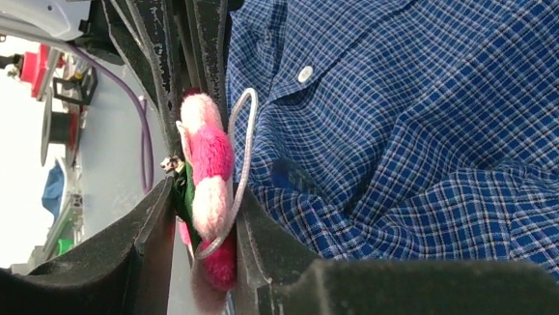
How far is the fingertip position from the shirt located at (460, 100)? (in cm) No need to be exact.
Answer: 14
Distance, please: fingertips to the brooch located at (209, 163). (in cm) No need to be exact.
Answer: 3
